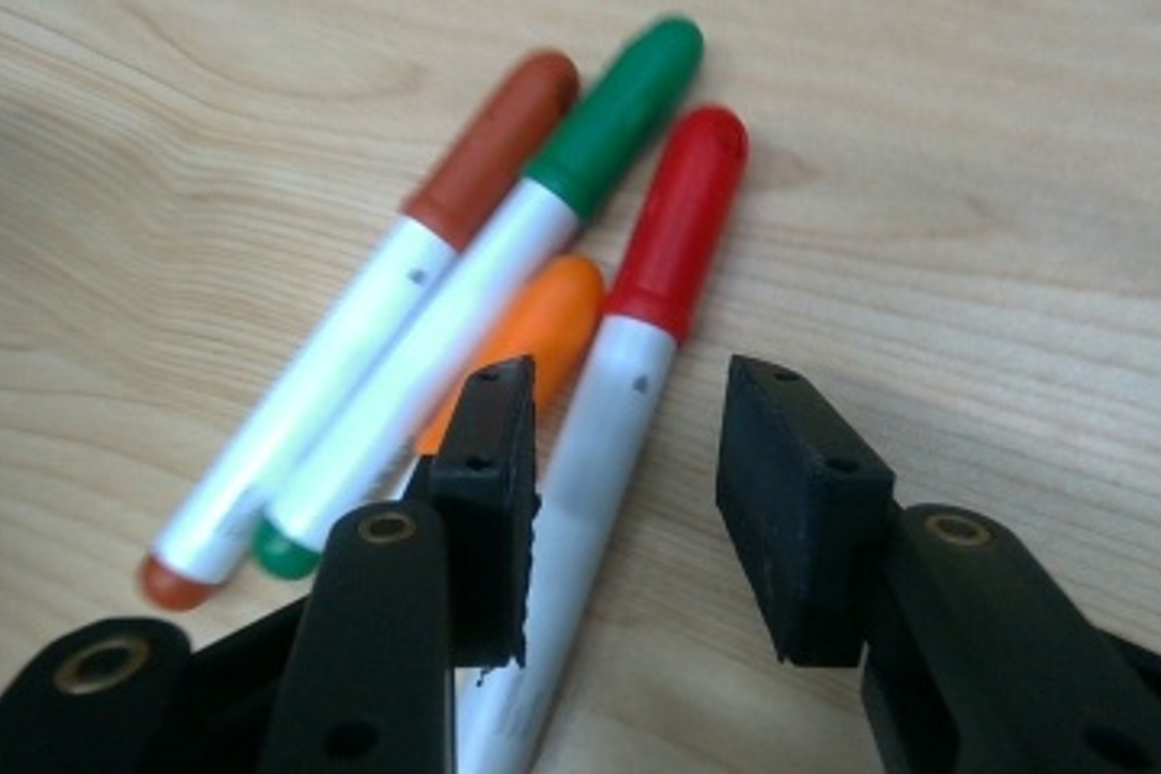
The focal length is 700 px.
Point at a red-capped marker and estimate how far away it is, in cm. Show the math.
Position in the image: (649, 311)
Edge pixels: (561, 427), (637, 455)
Size in the image = √((637 - 561)² + (455 - 427)²) = 81 px
Physical size ≈ 1.4 cm
Depth = focal length · physical size / size in the image = 700 · 1.4 / 81 = 12.1 cm
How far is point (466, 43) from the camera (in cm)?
16.7
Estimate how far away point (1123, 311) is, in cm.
12.3
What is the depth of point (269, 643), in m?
0.065
